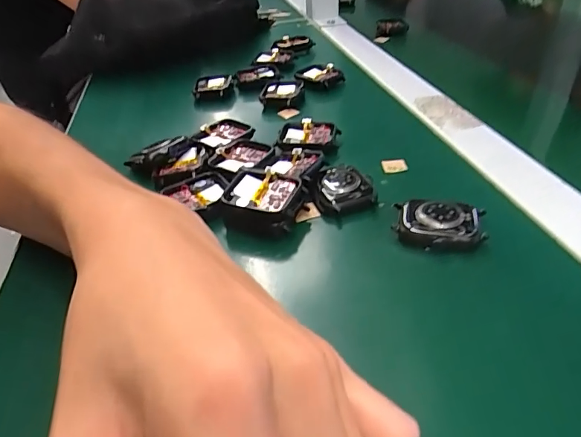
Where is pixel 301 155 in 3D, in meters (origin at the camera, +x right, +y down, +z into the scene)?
(0.008, -0.043, 0.305)

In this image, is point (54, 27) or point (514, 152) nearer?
point (514, 152)

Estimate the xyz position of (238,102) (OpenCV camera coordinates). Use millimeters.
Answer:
(-50, -111, 420)

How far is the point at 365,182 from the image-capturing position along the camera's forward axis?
0.277 m

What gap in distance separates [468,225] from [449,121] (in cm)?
15.0

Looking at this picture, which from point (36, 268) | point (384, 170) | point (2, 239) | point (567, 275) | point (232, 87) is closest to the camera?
point (567, 275)

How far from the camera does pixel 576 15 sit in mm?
682

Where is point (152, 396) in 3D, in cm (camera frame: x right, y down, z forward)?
(-3.3, 4.2, 10.5)

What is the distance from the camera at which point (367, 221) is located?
0.861ft

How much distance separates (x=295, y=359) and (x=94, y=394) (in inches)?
2.24

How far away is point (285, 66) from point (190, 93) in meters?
0.109

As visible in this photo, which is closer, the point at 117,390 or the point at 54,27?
the point at 117,390

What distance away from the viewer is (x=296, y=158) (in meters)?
0.306

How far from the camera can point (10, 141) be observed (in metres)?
0.244

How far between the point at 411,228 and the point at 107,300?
163 millimetres

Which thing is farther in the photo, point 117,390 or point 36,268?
point 36,268

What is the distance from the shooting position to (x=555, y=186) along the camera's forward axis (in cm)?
27.3

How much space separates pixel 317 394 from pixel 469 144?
0.265 meters

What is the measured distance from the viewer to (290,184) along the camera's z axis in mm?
265

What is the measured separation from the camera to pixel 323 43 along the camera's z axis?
543 mm

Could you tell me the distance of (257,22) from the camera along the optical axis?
0.593 metres

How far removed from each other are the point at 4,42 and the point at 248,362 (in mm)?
1056

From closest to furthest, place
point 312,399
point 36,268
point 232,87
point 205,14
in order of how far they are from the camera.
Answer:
point 312,399, point 36,268, point 232,87, point 205,14
